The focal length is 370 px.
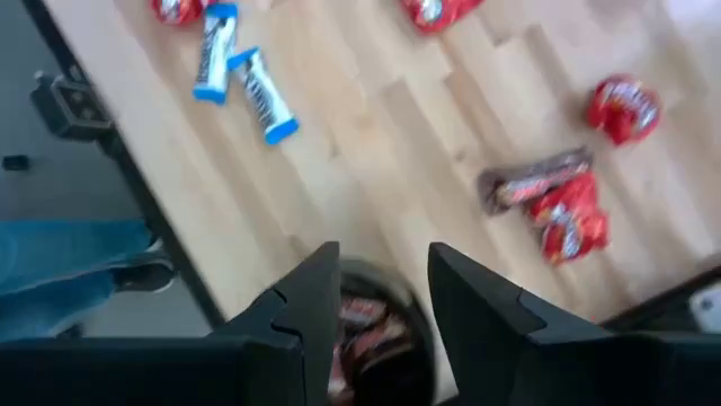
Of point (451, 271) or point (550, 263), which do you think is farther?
point (550, 263)

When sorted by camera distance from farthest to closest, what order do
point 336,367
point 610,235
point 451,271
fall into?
point 610,235, point 336,367, point 451,271

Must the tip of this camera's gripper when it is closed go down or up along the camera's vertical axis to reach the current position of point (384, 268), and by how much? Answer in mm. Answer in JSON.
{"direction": "down", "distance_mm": 49}

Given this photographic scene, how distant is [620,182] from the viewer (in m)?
0.339

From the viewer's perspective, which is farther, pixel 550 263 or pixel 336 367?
pixel 550 263

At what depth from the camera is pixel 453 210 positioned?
1.157 feet

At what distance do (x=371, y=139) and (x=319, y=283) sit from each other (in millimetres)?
286

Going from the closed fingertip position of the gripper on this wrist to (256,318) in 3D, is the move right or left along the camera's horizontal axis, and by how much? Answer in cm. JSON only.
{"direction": "left", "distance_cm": 2.9}

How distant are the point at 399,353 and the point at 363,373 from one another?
0.043 meters

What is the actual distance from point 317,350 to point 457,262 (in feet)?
0.126

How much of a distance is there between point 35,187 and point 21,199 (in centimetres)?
6.6

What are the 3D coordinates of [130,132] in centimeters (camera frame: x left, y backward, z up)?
(23.3, -37.1, 6.9)

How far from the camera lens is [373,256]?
361 millimetres

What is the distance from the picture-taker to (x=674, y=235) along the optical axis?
33.8 centimetres

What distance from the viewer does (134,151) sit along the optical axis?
372 millimetres

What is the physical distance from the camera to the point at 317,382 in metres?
0.077

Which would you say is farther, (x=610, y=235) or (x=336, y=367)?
(x=610, y=235)

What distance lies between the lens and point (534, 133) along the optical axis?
0.342 metres

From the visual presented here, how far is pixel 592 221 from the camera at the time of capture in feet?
1.061

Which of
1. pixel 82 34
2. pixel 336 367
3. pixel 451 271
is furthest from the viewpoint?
pixel 82 34

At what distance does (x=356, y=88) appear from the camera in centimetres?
35.1

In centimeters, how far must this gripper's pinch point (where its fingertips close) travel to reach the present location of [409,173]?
25.1

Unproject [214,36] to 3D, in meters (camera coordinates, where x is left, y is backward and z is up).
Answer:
(0.136, -0.344, 0.154)

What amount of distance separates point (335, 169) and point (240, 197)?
3.93 inches

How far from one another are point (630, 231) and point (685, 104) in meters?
0.124

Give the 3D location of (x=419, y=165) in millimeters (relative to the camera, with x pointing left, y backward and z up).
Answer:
(-59, -352, 33)

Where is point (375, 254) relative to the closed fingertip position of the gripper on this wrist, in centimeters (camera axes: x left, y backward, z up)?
(-0.6, -25.2, -3.5)
